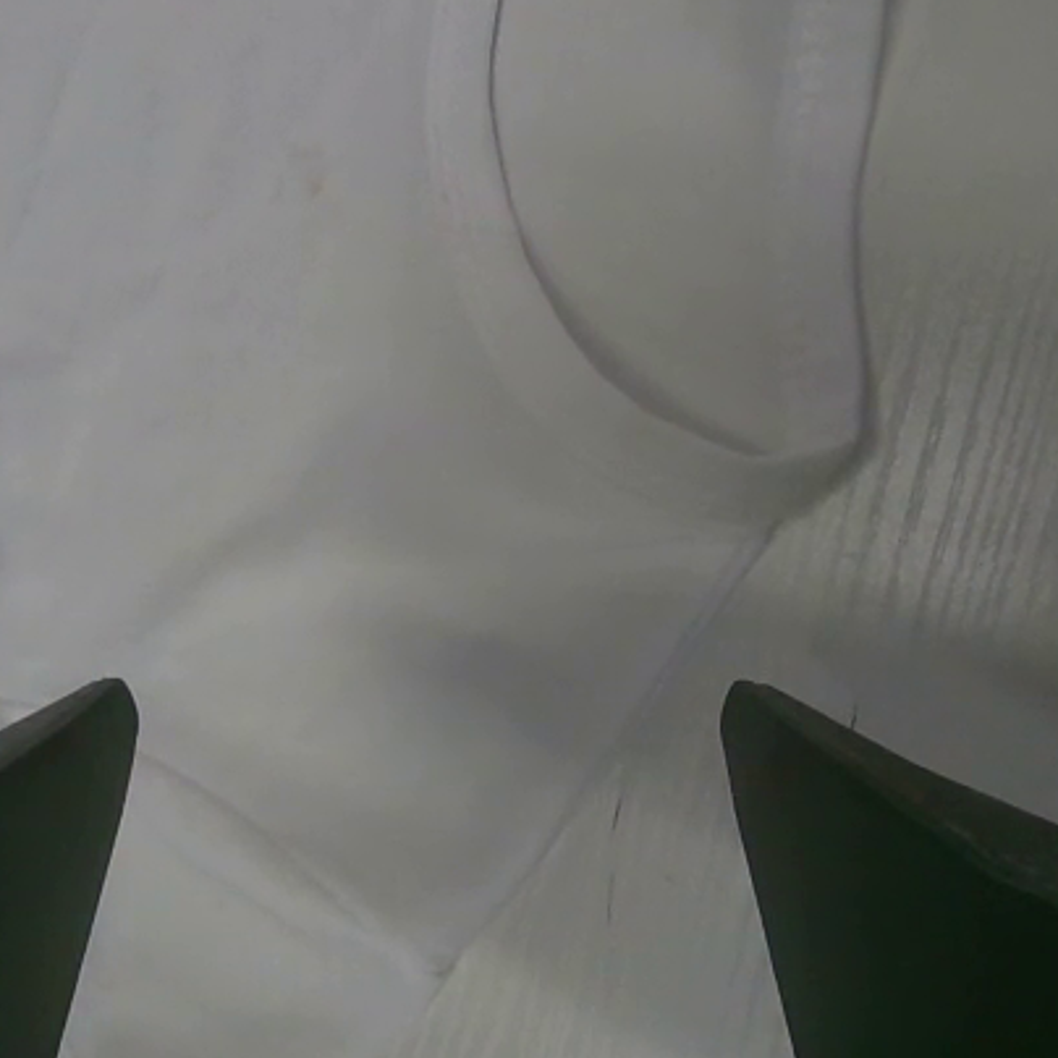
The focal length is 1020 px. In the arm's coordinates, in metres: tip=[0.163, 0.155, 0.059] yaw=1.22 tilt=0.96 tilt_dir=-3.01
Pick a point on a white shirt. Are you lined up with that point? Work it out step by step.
White shirt: at (113, 341)
Going straight down, the gripper lands at: (578, 665)
Error right in the picture: about -0.131 m
Error up in the picture: about 0.072 m
Picture right, in the arm's axes = (cos(yaw), sin(yaw)) = (cos(1.22), sin(1.22)) = (0.344, 0.939)
Picture up, in the arm's axes = (-sin(yaw), cos(yaw)) = (-0.939, 0.344)
Move = error right * picture right + error up * picture up = -0.131 * (0.344, 0.939) + 0.072 * (-0.939, 0.344) = (-0.113, -0.098) m
Target = tip + move = (0.163, 0.155) + (-0.113, -0.098) = (0.050, 0.057) m
Distance to move = sqrt((-0.113)^2 + (-0.098)^2) = 0.150 m
Lined up (within 0.02 m)? 0.150 >= 0.02, so no
